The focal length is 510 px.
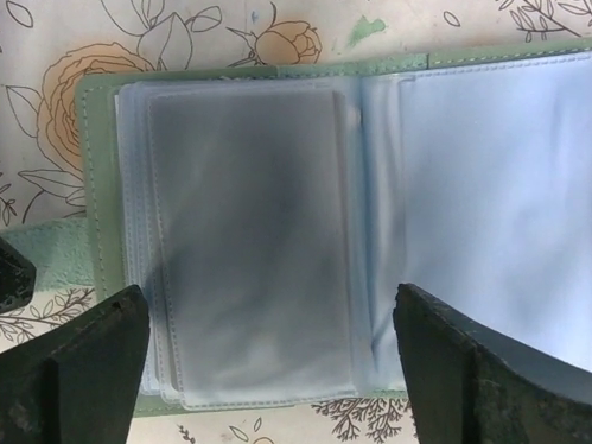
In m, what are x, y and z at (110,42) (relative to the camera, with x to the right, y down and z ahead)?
(-0.053, -0.052, 0.146)

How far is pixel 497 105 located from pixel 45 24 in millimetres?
131

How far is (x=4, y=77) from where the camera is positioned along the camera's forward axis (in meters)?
0.144

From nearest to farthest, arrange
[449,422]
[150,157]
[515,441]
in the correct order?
[515,441] → [449,422] → [150,157]

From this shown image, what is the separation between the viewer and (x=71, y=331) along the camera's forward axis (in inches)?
4.06

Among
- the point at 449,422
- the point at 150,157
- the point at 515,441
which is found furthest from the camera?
the point at 150,157

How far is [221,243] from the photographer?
0.147 metres

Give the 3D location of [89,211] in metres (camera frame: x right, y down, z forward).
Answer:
(-0.062, -0.003, 0.151)

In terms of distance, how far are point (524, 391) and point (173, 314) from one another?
101 millimetres

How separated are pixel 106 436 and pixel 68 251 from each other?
0.062 meters

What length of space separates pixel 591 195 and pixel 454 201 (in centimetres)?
4.3

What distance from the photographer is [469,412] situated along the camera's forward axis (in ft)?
0.307

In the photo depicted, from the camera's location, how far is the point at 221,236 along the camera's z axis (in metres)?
0.147

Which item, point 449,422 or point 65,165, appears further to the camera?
point 65,165

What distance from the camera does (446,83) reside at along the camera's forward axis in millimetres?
149

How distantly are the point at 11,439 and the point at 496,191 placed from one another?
13.5cm

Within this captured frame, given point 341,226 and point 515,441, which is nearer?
point 515,441

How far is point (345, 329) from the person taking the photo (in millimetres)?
154

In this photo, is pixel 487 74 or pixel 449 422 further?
pixel 487 74

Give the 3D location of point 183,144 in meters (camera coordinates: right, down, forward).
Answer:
(-0.031, -0.022, 0.142)

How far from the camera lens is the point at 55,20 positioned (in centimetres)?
14.4

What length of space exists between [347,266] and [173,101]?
68 millimetres

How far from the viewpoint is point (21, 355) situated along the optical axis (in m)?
0.091
